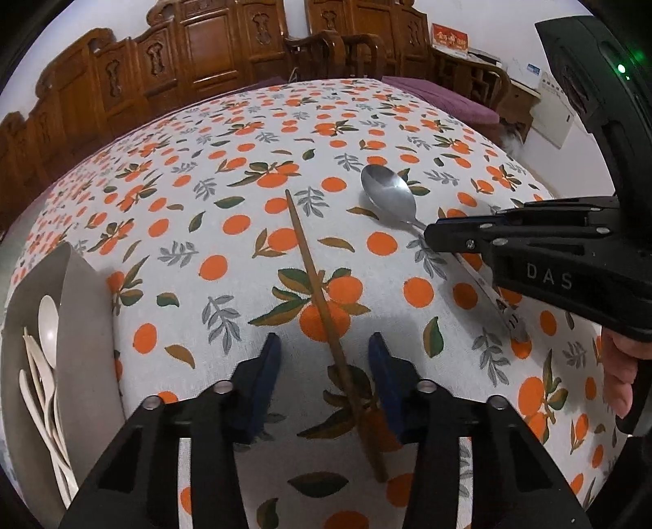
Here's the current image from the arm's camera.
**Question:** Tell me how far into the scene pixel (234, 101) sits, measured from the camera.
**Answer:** Close to 37.5 cm.

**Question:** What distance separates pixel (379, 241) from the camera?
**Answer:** Looks like 16.8 cm.

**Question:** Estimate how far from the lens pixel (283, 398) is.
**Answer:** Approximately 11.3 cm.

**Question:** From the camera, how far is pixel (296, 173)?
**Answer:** Somewhere near 21.5 cm.

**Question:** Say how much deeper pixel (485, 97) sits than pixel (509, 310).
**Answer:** Something like 62.4 cm.

